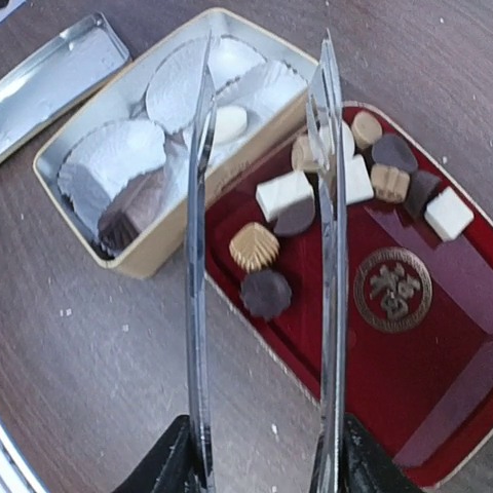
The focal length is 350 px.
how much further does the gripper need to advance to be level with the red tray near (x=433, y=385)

82 mm

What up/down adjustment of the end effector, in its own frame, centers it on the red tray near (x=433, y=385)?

Down by 78 mm

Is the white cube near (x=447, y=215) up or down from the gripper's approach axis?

Up

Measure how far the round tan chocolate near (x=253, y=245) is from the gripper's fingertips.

132 mm

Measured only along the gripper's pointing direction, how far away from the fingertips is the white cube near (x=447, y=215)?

135 mm

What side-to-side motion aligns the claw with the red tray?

Right by 113 mm

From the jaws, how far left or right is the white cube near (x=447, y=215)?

Right by 122 mm

